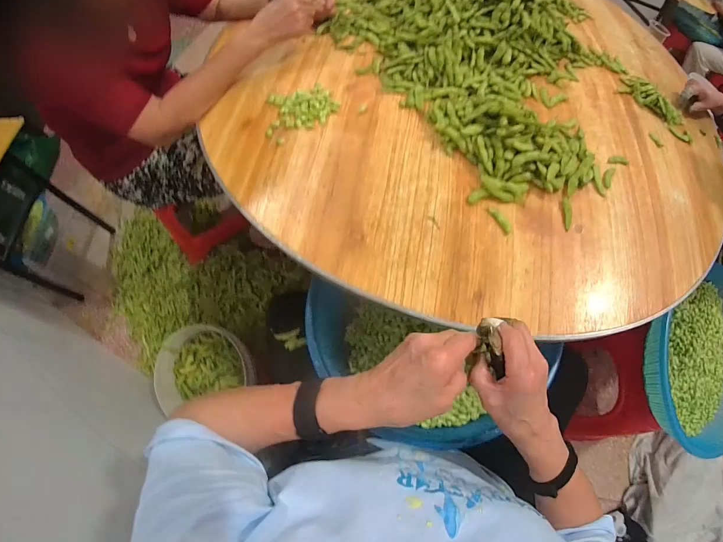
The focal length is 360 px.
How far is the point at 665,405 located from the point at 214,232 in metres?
1.399

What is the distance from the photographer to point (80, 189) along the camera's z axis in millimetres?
1428

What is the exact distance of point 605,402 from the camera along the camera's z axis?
38.71 inches

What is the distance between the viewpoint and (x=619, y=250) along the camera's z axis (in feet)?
1.338

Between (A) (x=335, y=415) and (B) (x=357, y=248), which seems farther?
(B) (x=357, y=248)

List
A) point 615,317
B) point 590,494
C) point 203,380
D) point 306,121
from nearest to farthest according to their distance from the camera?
point 590,494
point 615,317
point 306,121
point 203,380

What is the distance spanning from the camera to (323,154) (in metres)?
0.486

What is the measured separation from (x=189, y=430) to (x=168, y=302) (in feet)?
3.566

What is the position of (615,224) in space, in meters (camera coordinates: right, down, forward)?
(0.363, -0.072, 0.419)

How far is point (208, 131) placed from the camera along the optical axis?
525 millimetres

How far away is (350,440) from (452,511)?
12.7 cm

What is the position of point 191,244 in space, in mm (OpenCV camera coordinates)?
(-612, -102, 1199)

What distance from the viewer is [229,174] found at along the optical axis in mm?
492

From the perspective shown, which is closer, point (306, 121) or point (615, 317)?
point (615, 317)

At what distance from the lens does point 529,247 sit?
41.9cm

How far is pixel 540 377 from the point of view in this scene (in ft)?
0.939

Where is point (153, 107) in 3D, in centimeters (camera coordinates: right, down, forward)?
(-34.9, -28.2, 49.1)

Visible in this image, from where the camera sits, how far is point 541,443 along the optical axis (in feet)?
0.955

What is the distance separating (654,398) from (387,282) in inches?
23.27

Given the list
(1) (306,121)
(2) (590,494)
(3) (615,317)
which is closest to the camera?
(2) (590,494)

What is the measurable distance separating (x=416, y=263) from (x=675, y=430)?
0.570 meters

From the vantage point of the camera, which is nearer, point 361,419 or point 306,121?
point 361,419

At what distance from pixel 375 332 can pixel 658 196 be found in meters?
0.569
